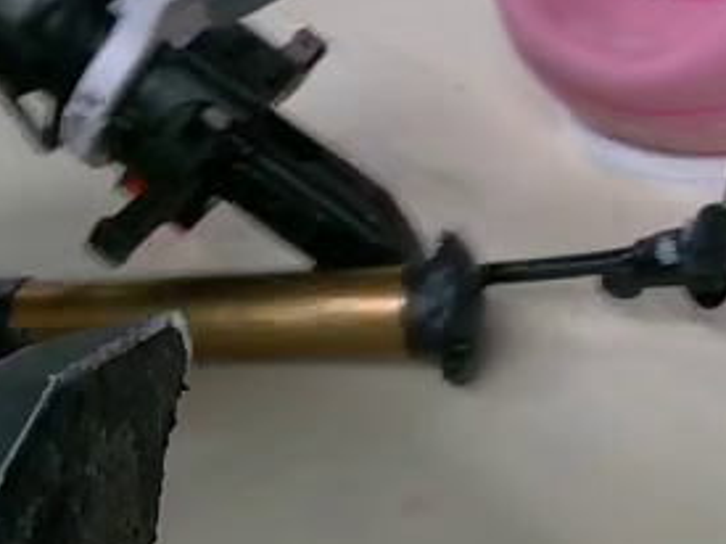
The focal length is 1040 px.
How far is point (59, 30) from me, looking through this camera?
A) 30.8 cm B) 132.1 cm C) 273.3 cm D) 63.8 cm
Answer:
A
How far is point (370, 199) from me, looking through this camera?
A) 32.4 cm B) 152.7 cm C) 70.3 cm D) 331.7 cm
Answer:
A
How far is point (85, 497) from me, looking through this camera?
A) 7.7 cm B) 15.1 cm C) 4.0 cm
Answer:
A
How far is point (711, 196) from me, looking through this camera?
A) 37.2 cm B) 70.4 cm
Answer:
A
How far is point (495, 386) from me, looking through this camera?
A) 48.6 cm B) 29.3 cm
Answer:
B
